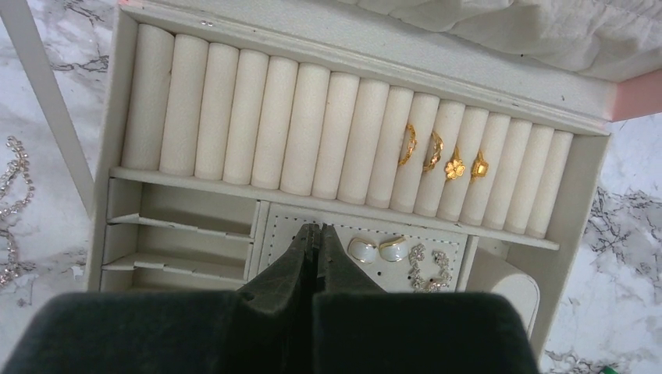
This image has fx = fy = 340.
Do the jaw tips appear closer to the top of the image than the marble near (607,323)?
yes

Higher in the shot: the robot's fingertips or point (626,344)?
the robot's fingertips

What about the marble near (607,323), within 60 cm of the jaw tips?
yes

